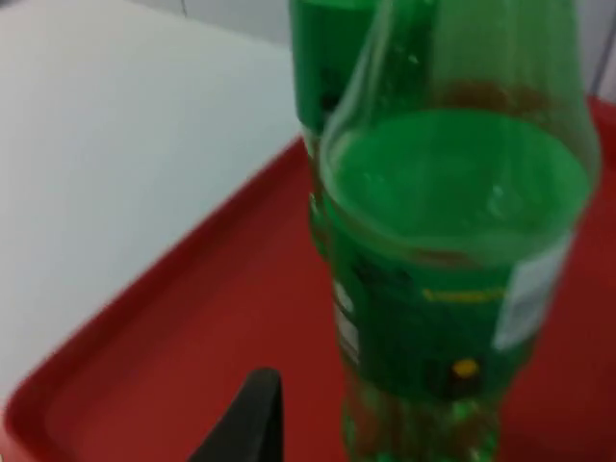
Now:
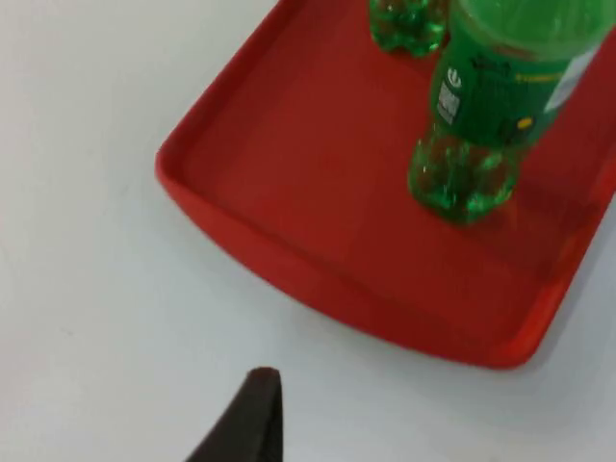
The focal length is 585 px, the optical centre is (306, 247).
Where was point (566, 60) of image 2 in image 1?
[504, 266]
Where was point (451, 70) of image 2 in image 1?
[336, 284]
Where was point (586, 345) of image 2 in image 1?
out of view
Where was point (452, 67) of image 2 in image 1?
[336, 280]
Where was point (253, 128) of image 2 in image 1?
[147, 357]
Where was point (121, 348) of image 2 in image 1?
out of view
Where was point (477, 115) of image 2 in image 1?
[387, 354]
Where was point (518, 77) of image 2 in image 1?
[428, 295]
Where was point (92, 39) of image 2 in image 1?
out of view
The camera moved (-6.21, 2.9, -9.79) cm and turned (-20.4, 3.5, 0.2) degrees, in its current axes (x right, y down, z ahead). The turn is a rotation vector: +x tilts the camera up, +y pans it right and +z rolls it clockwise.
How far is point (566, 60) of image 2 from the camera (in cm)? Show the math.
Same point in image 1: (504, 266)
Lens distortion: small
Without the rotation = (504, 266) rotated by (20.4, -3.5, -0.2) degrees = (474, 52)
Disparity in x = 474 - 566 = -92 px
Pixels from centre = 474 - 306 = 168 px
Depth = (focal length * move right - pixels from centre * move ahead) / disparity = (585 * (-6.21) - 168 * (-9.79)) / (-92) = (-3632.85 - (-1644.72)) / (-92) = -1988.13 / (-92) = 21.6 cm
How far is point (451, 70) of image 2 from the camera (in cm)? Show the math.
Same point in image 1: (336, 284)
Lens distortion: small
Without the rotation = (336, 284) rotated by (20.4, -3.5, -0.2) degrees = (300, 71)
Disparity in x = 300 - 451 = -151 px
Pixels from centre = 300 - 306 = -6 px
Depth = (focal length * move right - pixels from centre * move ahead) / disparity = (585 * (-6.21) - (-6) * (-9.79)) / (-151) = (-3632.85 - 58.74) / (-151) = -3691.59 / (-151) = 24.4 cm
